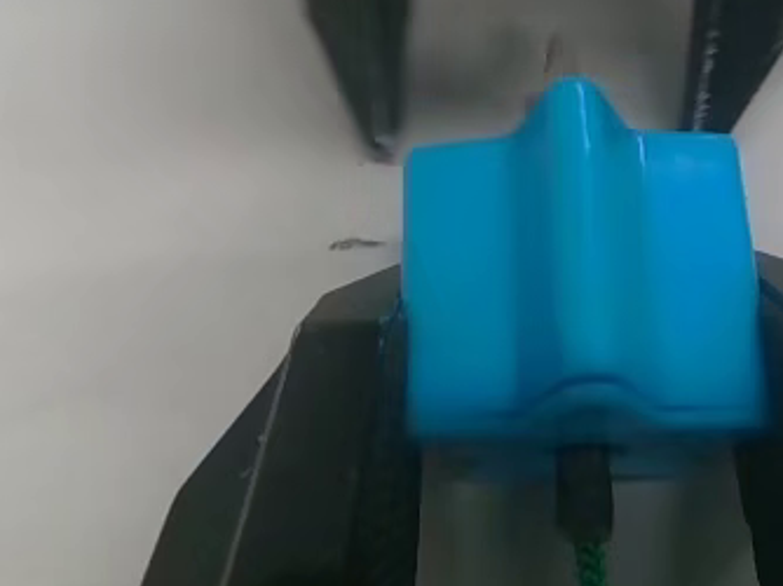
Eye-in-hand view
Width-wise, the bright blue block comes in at 0.030 meters.
